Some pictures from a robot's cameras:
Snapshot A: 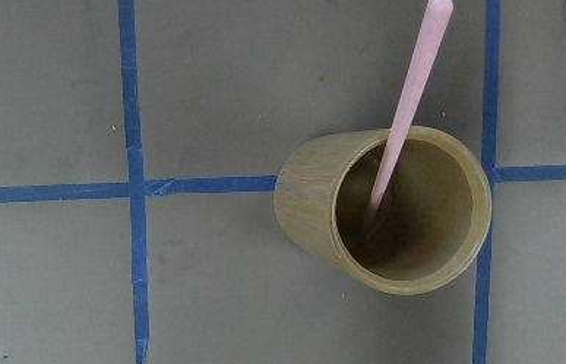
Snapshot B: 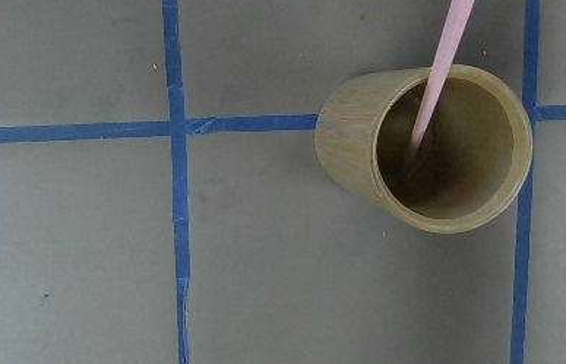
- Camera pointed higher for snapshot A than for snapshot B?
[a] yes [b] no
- [a]
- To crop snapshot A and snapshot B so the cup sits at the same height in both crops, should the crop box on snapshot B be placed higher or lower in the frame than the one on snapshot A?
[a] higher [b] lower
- [a]
